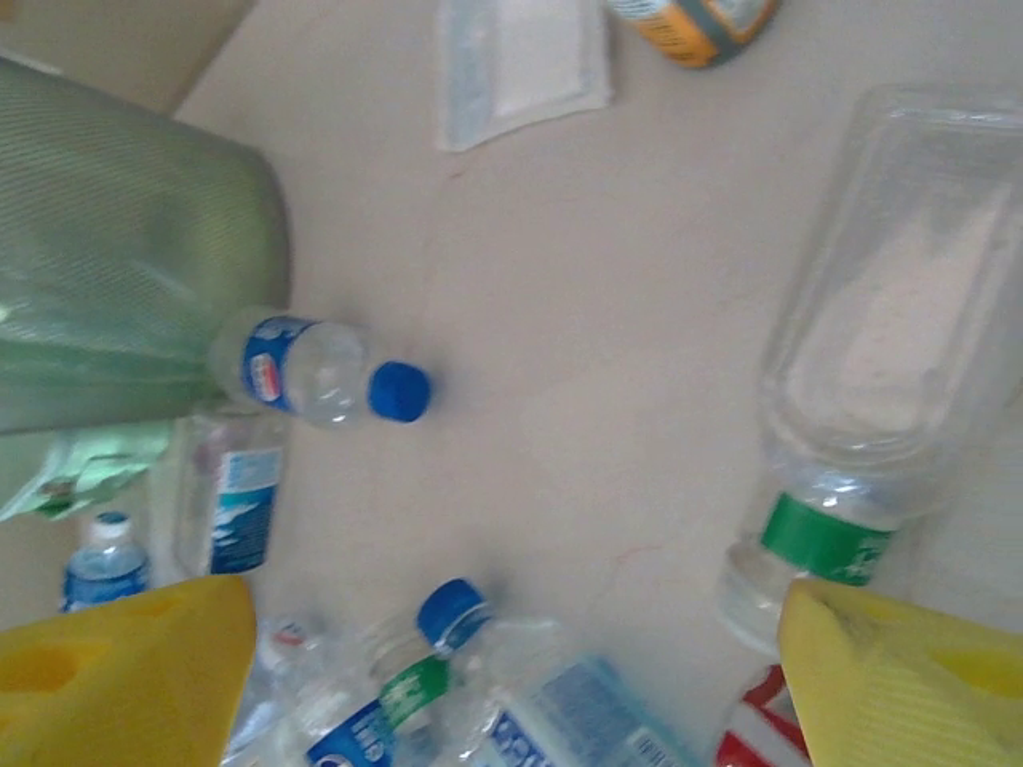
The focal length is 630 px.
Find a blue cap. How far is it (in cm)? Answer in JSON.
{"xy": [400, 387], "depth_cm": 31.0}
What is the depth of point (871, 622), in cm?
7.6
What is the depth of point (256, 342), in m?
0.36
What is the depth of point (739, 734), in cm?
18.5
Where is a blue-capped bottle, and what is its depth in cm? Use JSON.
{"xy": [107, 571], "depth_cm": 55.3}
